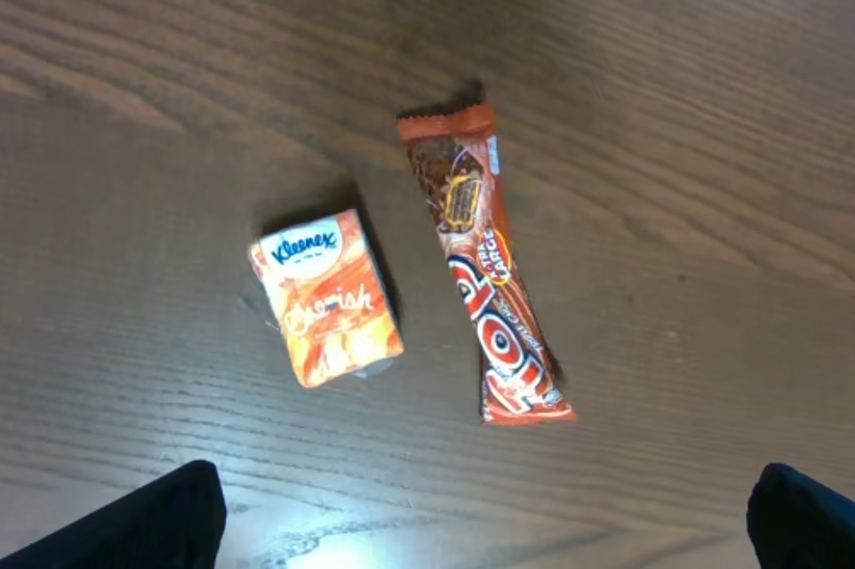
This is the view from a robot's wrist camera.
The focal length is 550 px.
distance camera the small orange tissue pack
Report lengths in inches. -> 10.1
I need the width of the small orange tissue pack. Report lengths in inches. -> 2.0
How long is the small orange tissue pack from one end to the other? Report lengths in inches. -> 2.8
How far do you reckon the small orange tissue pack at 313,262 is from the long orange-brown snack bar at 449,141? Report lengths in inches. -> 3.6
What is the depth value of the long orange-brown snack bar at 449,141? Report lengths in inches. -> 11.0
